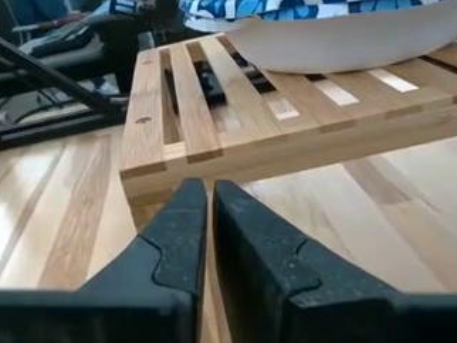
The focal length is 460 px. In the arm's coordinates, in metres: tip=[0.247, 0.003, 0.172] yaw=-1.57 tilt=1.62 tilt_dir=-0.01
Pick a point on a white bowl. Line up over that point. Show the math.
White bowl: pixel (366, 40)
Where the gripper would land: below the image
Offset right in the image ≈ 0.083 m
Offset up in the image ≈ 0.115 m
Image right, in the arm's axes = (cos(yaw), sin(yaw)) = (cos(-1.57), sin(-1.57)) = (0.001, -1.000)
Image up, in the arm's axes = (-sin(yaw), cos(yaw)) = (1.000, 0.001)
Move = offset right × image right + offset up × image up = 0.083 × (0.001, -1.000) + 0.115 × (1.000, 0.001) = (0.115, -0.083) m
New position = tip + move = (0.247, 0.003) + (0.115, -0.083) = (0.362, -0.080) m
Distance to move = √(0.115² + (-0.083)²) = 0.142 m
Lined up before the move (within 0.02 m)? 0.142 ≥ 0.02, so no
